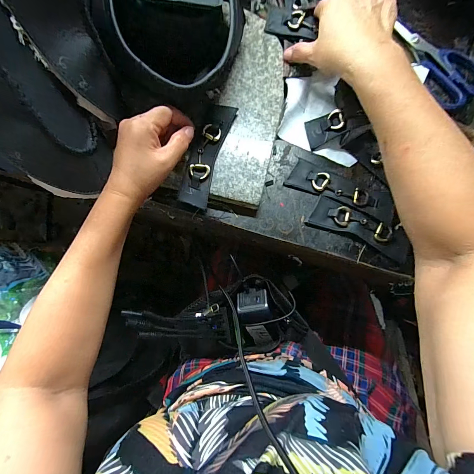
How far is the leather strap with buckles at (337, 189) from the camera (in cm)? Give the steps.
Edge pixels: (285, 179), (397, 223)
True span ≈ 15.5 cm
Apparent span = √((397 - 285)² + (223 - 179)²) = 120 px
Focal length ≈ 280 px
Depth = focal length × true span / apparent span = 280 × 15.5 / 120 = 36.2 cm
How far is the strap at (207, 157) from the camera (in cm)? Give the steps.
Edge pixels: (221, 105), (188, 207)
True span ≈ 13.6 cm
Apparent span = √((221 - 188)² + (207 - 105)²) = 107 px
Depth = focal length × true span / apparent span = 280 × 13.6 / 107 = 35.6 cm
